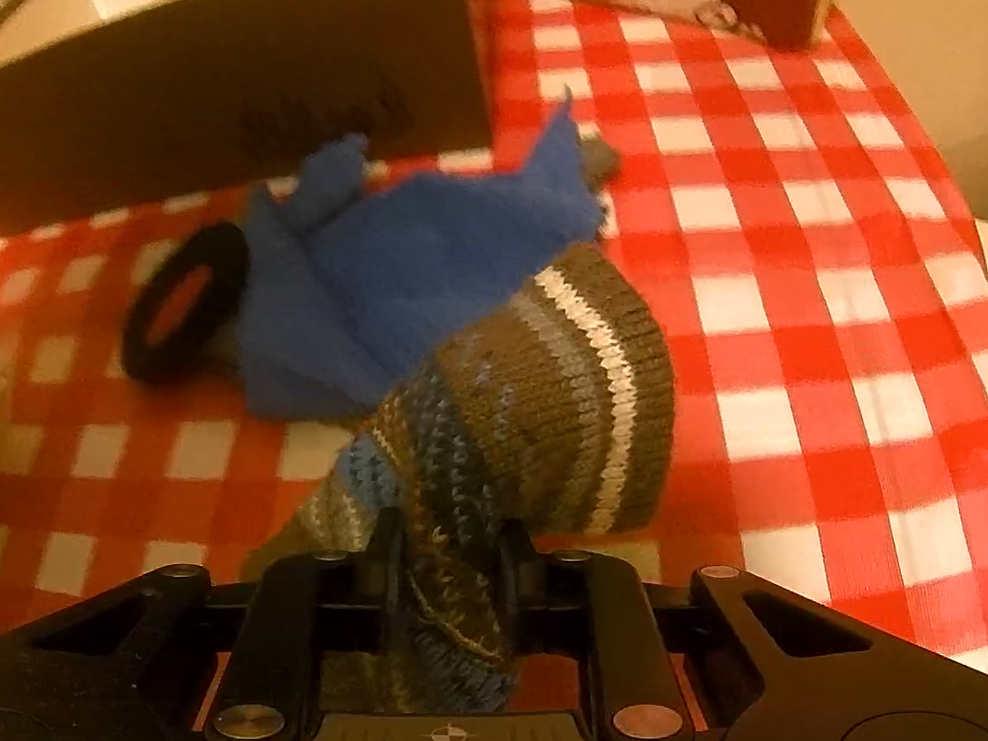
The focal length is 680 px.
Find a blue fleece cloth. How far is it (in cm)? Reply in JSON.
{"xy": [360, 282], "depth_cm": 26.8}
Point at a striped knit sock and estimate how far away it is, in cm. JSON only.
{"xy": [537, 417], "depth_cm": 12.6}
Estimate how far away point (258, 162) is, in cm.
34.0
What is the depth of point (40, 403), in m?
0.296
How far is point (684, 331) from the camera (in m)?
0.251
